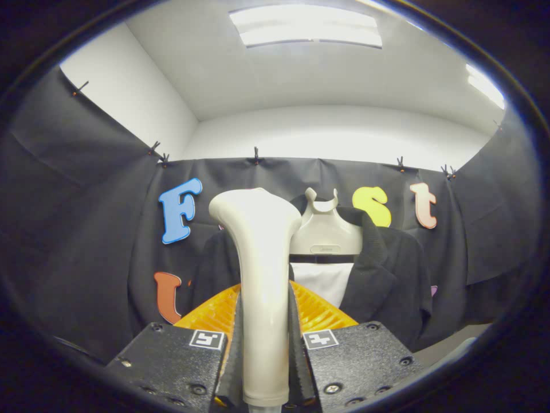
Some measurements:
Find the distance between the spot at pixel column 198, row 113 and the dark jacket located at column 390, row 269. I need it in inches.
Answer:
95.0 in
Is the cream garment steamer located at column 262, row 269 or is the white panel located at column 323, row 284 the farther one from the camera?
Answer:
The white panel
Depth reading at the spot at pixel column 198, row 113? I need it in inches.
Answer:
73.5 in
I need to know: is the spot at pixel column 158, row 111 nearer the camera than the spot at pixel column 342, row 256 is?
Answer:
No
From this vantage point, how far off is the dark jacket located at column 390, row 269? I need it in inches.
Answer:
8.7 in
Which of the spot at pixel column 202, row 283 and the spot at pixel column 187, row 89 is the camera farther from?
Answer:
The spot at pixel column 187, row 89
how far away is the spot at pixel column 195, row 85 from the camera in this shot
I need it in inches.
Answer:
59.1 in
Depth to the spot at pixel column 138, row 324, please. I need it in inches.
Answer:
20.9 in
